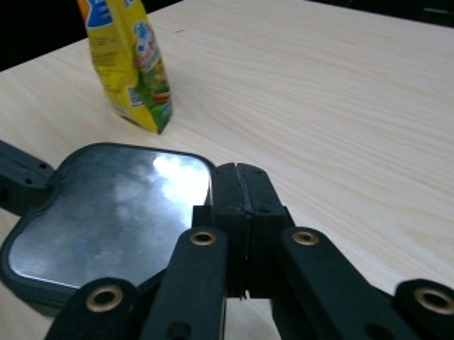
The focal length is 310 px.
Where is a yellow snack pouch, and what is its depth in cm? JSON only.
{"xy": [122, 44], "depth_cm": 23.8}
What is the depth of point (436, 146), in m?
0.256
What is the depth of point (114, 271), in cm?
8.5
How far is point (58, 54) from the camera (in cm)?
45.0
